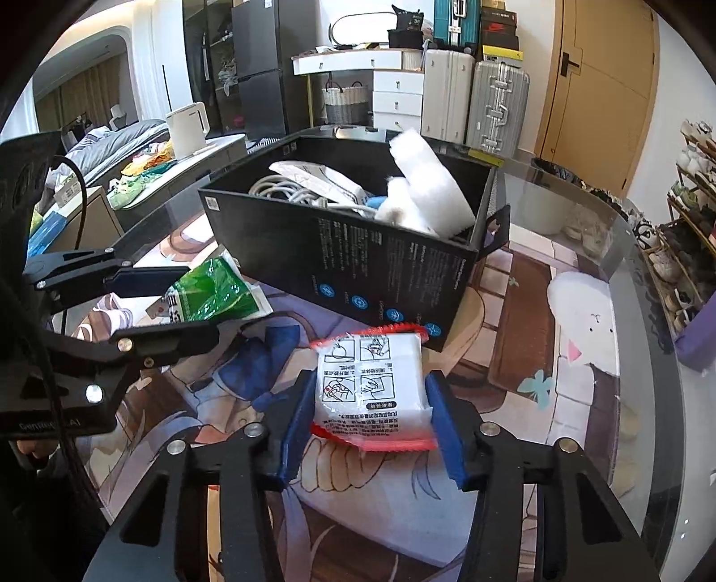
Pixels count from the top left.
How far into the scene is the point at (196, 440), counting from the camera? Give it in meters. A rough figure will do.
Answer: 0.12 meters
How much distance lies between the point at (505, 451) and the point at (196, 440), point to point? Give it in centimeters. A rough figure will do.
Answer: 15 centimeters
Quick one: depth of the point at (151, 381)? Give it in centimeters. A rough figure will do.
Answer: 13 centimeters
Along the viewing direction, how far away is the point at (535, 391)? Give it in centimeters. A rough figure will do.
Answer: 14 centimeters
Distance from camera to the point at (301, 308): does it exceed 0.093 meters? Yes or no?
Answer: yes
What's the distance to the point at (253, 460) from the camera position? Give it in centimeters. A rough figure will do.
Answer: 6 centimeters
